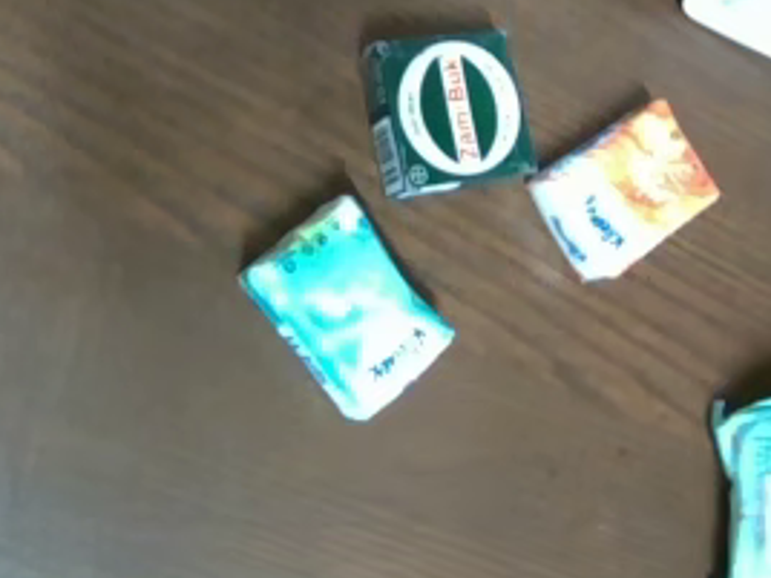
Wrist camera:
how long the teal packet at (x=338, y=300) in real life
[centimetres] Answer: 7.6 cm
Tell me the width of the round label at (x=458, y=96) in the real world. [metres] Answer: 0.054 m
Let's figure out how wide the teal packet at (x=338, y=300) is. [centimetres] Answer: 5.0 cm
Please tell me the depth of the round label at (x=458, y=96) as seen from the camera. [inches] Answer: 15.4 in
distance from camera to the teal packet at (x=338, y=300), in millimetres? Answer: 360 mm
